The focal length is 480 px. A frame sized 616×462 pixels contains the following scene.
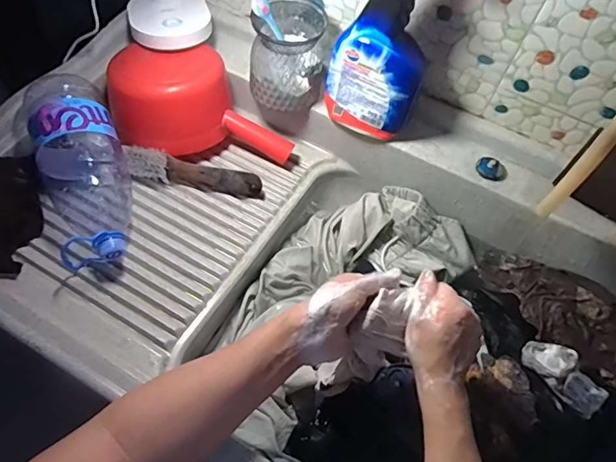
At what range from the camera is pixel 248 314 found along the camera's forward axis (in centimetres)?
63.6

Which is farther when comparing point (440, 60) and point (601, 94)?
point (440, 60)

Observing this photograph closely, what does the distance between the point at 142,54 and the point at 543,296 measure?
0.66 m

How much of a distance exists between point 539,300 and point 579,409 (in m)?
0.16

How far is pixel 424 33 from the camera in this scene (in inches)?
25.41

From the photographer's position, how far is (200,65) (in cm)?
68.1

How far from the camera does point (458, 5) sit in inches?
23.63

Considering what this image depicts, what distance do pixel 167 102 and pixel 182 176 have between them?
103 millimetres

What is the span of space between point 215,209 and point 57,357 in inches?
11.03

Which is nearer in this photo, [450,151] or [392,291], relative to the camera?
[392,291]

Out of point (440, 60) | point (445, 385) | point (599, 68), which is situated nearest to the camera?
point (445, 385)

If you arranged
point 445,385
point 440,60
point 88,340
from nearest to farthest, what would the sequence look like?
point 445,385 → point 88,340 → point 440,60

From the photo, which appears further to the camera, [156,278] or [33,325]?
[156,278]

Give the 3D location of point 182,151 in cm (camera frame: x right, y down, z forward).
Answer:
(-18.4, -11.6, 69.9)

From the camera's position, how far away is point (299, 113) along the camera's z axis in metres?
0.74

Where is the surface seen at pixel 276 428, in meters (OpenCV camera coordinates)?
(-0.036, 0.223, 0.546)

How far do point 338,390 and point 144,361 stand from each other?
0.740 ft

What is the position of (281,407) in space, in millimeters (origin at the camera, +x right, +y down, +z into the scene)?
(-31, 208, 568)

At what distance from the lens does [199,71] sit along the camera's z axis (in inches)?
26.57

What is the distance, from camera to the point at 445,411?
0.45 meters

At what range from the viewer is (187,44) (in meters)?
0.70

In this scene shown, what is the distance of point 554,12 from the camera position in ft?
1.82

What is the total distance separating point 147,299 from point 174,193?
0.17m
